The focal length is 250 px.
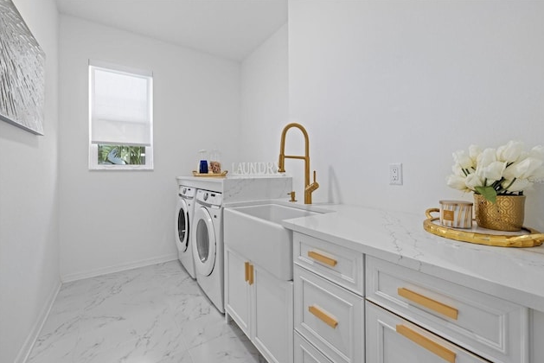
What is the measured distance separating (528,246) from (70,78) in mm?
3431

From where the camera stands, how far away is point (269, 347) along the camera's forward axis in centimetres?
127

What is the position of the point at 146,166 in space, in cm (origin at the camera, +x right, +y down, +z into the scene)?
(-146, -18, 284)

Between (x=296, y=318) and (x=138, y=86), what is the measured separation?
291 centimetres

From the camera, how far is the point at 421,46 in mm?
1252

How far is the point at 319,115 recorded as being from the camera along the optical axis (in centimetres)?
188

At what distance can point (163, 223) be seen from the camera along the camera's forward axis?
2916 mm

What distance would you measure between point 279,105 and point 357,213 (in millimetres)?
1703

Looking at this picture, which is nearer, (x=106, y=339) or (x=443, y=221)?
(x=443, y=221)

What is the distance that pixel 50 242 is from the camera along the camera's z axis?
204cm

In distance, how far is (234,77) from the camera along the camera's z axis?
3436 millimetres

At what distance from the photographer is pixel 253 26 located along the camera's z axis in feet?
8.66

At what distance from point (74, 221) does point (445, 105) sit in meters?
3.18

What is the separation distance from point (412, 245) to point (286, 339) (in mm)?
750

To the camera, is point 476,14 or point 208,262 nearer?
point 476,14

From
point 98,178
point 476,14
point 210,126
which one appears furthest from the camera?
point 210,126

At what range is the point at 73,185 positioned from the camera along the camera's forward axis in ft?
8.02

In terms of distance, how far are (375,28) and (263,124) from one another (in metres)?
1.68

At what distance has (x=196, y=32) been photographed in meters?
2.72

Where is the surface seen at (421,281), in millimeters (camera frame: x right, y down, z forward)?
(385, 257, 632)

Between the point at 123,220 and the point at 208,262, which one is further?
the point at 123,220

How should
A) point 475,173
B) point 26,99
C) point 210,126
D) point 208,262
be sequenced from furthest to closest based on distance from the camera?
point 210,126, point 208,262, point 26,99, point 475,173

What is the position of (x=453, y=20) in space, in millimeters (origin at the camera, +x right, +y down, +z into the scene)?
(837, -743, 1129)
